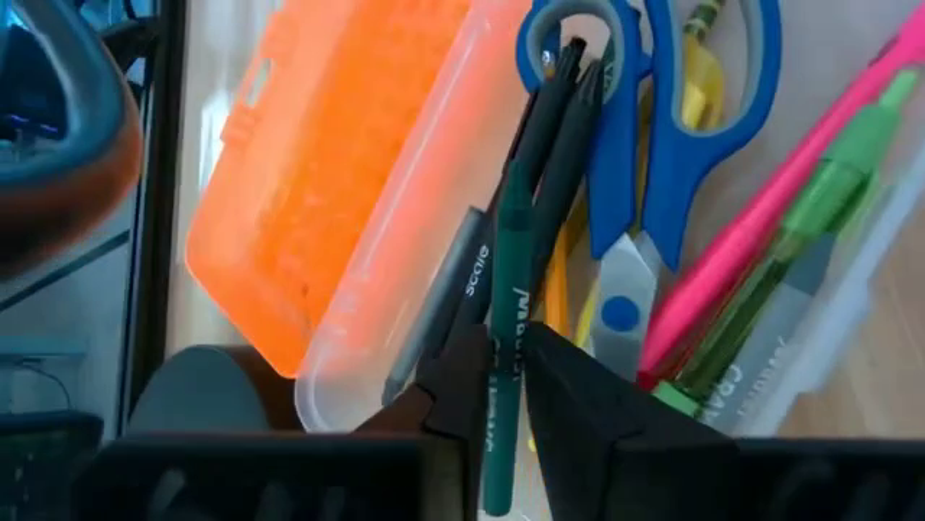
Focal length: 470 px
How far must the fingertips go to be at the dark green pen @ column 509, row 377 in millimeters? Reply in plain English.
It's 11 millimeters.
